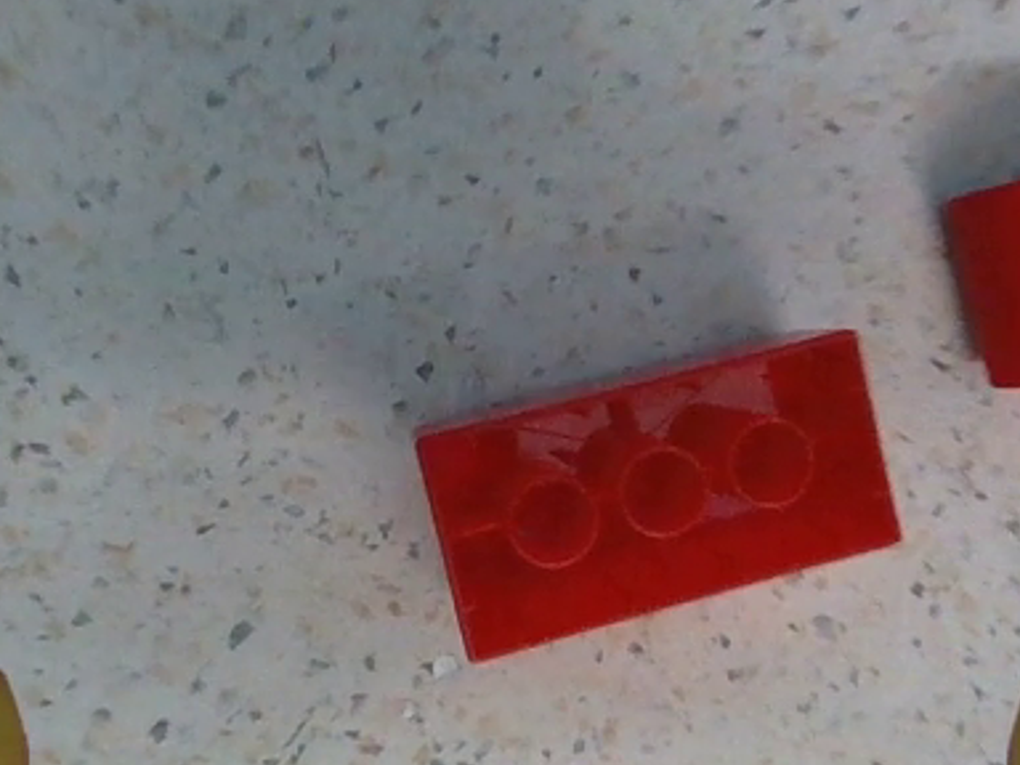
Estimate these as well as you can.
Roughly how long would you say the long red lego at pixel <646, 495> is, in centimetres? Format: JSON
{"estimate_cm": 6.3}
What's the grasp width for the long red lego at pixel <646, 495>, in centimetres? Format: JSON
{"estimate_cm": 3.1}
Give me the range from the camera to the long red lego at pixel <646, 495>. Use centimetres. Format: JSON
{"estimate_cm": 14.4}
